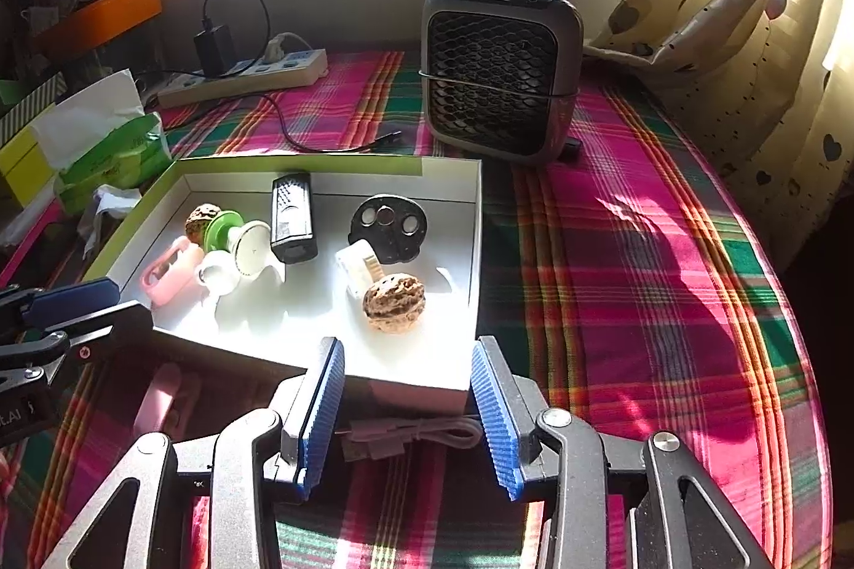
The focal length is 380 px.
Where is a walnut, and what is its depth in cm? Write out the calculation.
Position in the image: (395, 300)
Edges: (363, 302), (425, 302)
Size in the image = 425 - 363 = 62 px
Physical size ≈ 2.9 cm
Depth = focal length * physical size / size in the image = 380 * 2.9 / 62 = 17.8 cm
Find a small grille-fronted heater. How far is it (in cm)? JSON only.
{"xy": [500, 48], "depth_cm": 21.6}
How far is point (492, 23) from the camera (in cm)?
20.8
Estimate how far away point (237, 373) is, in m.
0.167
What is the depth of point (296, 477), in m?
0.065
